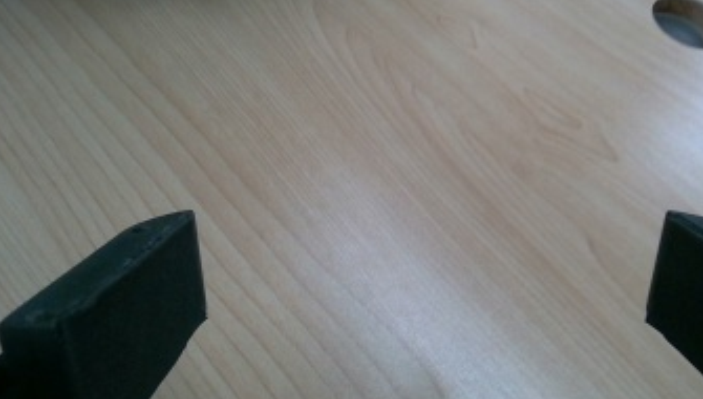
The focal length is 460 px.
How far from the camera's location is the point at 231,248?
0.653 feet

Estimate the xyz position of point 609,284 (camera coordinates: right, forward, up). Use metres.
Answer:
(0.115, 0.195, -0.038)

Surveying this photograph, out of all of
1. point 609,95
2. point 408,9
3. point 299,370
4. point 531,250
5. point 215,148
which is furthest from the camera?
point 408,9

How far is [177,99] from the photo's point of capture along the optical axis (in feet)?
0.77

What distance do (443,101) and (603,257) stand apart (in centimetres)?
11.0

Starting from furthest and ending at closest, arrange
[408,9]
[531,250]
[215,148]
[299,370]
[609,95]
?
[408,9] → [609,95] → [215,148] → [531,250] → [299,370]

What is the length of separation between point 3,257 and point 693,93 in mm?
355

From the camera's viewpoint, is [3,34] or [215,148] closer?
[215,148]

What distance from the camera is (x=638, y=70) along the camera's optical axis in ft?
0.84

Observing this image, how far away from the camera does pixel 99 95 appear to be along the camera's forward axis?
0.23m

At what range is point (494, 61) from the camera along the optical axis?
10.02 inches

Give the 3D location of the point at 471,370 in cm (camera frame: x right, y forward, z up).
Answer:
(4.8, 17.8, -6.8)

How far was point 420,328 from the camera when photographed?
0.18 metres

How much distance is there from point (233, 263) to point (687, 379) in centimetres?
19.4

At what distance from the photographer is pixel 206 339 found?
182mm

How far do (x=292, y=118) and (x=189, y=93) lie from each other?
0.178 ft

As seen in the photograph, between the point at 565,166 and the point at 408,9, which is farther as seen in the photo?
the point at 408,9

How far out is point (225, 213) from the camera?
206 millimetres

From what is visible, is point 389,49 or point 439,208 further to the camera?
point 389,49

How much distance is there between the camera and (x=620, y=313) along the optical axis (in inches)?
7.45

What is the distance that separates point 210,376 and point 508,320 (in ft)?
0.40

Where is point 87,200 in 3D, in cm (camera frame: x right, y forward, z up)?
(-11.5, 20.8, 0.0)

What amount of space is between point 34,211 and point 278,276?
0.11 metres
